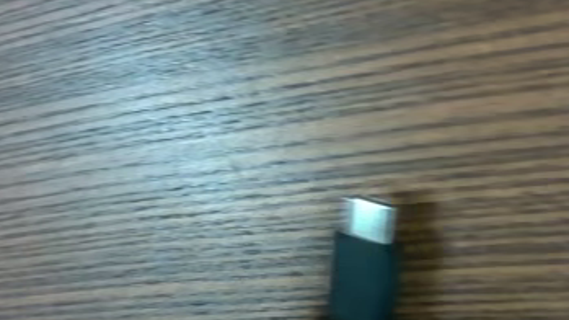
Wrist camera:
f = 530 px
**Compute the depth of point column 357, row 4 in camera coordinates.**
9.7 centimetres

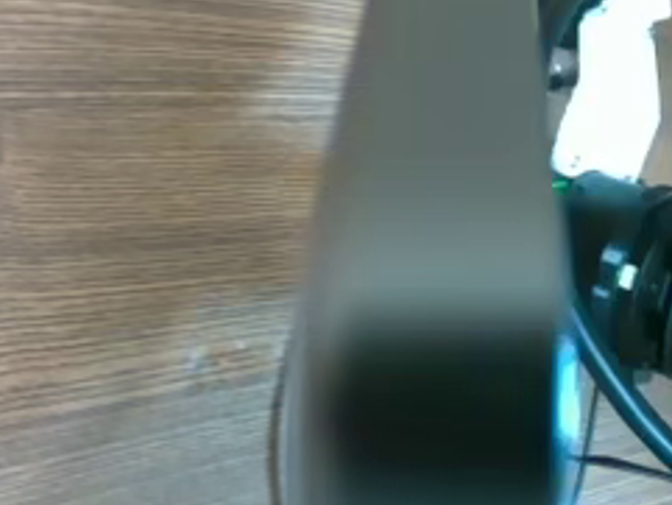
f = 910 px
**Compute the depth of point column 308, row 46 in camera coordinates.**
37.5 centimetres

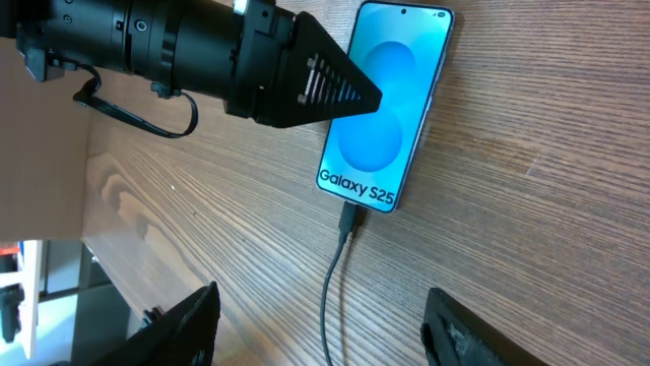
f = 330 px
**Compute the depth of point column 263, row 296 in camera coordinates.**
34.8 centimetres

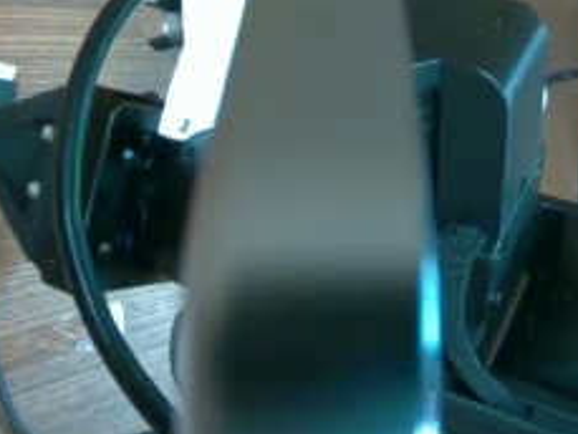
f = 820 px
**Compute the depth of point column 140, row 66 in camera coordinates.**
41.3 centimetres

